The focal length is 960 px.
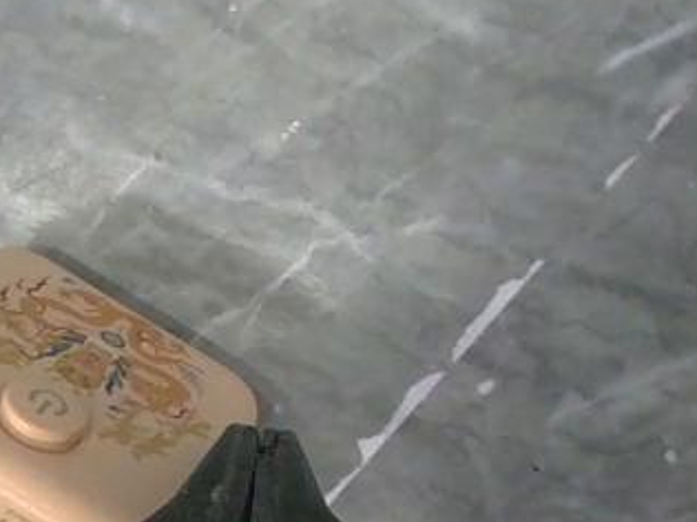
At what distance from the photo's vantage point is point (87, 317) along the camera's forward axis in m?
0.163

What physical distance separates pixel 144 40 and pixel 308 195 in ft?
0.129

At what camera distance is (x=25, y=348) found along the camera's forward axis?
0.147 meters

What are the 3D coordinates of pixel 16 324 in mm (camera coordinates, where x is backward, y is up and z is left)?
(-151, -10, 53)

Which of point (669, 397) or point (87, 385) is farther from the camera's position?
point (669, 397)

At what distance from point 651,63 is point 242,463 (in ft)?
0.315

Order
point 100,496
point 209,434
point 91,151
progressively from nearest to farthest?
point 100,496 → point 209,434 → point 91,151

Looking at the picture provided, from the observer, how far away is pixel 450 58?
0.166m

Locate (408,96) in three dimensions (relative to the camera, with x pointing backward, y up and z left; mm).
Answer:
(-168, 28, -10)

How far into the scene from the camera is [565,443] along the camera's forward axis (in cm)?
18.0

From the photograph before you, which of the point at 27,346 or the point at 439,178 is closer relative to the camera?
the point at 27,346

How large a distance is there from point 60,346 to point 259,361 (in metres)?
0.042

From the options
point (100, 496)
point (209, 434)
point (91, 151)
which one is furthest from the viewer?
point (91, 151)

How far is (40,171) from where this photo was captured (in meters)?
0.176

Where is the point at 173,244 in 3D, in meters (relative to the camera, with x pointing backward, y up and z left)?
(-0.177, 0.003, 0.033)

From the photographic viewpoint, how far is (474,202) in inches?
6.73

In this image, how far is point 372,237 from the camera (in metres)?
0.174

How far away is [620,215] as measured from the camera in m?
0.169

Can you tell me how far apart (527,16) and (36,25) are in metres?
0.085

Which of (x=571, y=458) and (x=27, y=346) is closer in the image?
(x=27, y=346)

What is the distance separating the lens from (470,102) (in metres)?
0.167

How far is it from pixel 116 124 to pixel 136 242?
22 mm
